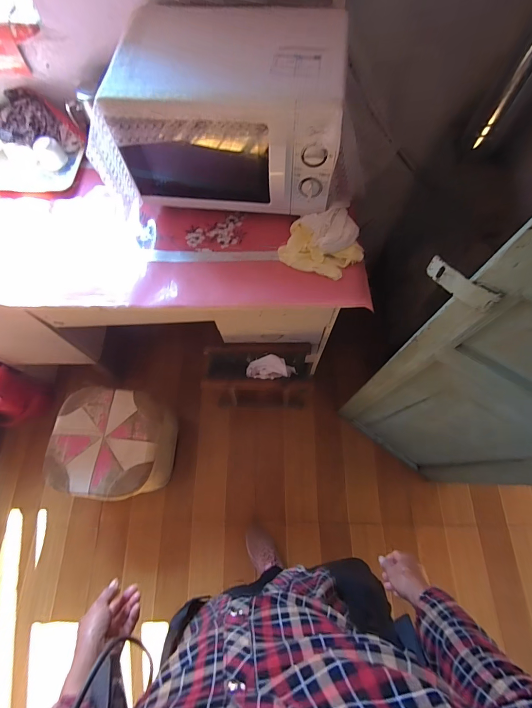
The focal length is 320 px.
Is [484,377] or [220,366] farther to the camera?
[220,366]

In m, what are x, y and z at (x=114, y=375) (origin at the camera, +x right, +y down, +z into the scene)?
(-0.738, 0.105, 1.549)

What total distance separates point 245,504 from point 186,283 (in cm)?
91.5

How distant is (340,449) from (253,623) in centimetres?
106.9

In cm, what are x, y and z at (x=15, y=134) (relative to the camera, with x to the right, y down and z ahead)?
(-66.3, -58.3, 84.5)

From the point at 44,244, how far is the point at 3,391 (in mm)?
602

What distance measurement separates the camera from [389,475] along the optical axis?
1.286m

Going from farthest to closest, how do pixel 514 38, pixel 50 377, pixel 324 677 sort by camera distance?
pixel 50 377 > pixel 514 38 > pixel 324 677

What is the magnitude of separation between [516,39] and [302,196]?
54.8 centimetres

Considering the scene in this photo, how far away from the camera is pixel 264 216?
0.813m

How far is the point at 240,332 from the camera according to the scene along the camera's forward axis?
3.062 ft

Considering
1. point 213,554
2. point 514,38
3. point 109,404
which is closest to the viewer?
point 514,38

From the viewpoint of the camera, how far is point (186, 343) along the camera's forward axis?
4.419ft

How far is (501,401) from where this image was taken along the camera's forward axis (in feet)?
2.011

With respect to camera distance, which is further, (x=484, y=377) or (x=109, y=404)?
(x=109, y=404)

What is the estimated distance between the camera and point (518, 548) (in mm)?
1205

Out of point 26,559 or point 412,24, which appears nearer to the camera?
point 412,24

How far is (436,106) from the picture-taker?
846mm

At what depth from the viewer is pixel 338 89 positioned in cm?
57.1

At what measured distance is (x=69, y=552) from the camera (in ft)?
3.988

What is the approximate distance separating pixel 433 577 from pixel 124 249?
61.58 inches

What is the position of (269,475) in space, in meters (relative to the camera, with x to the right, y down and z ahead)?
(0.015, 0.492, 1.294)

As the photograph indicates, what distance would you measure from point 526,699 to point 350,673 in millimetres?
211
